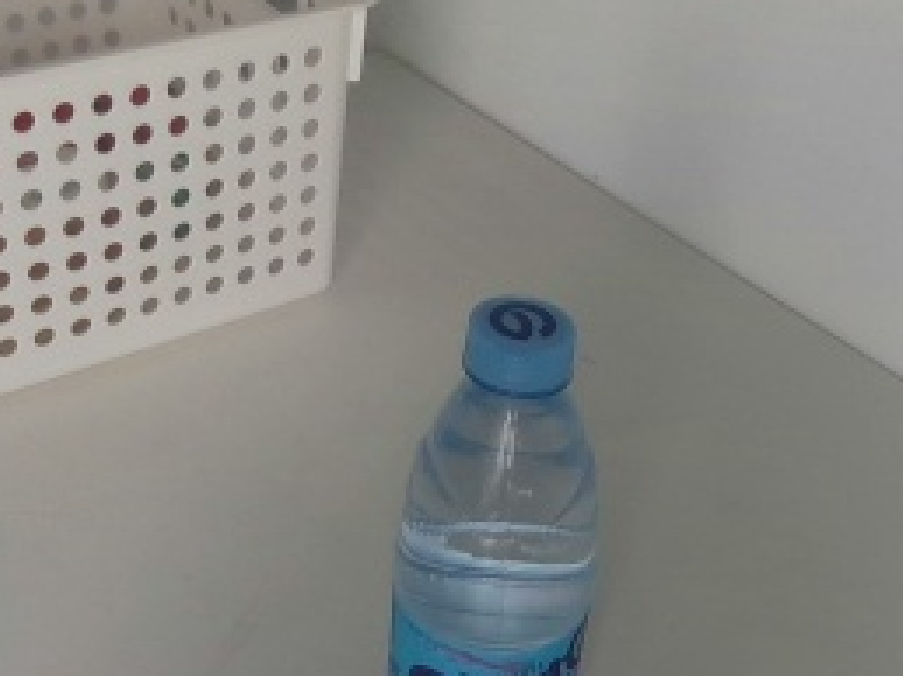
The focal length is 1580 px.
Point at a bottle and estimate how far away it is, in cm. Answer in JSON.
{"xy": [498, 513], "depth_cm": 46.1}
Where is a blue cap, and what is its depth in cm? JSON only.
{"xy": [523, 327], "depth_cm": 45.3}
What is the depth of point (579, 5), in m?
0.795
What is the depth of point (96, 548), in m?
0.607
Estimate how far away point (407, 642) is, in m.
0.500
